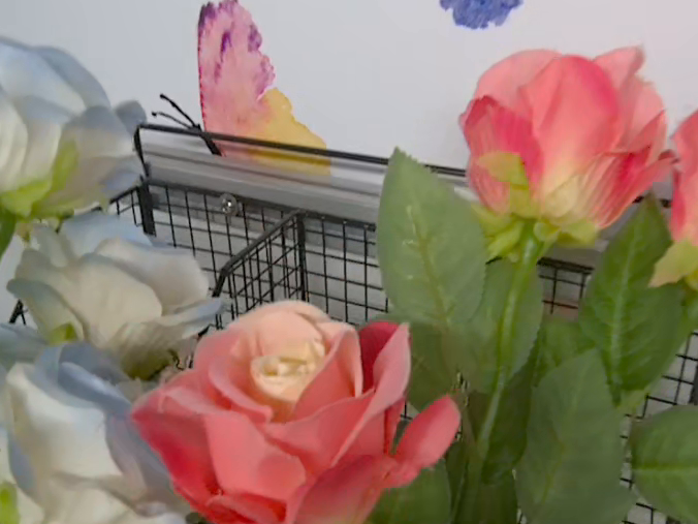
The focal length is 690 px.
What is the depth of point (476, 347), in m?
0.25
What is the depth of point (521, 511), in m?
0.24
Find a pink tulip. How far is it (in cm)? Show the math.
Position in the image: (562, 119)
Opposite edges: (470, 149), (663, 143)
Size in the image = √((663 − 470)² + (149 − 143)²) = 193 px
Real size ≈ 6.4 cm
Distance = focal length × real size ÷ size in the image = 690 × 6.4 ÷ 193 = 22.9 cm
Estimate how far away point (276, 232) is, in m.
0.41
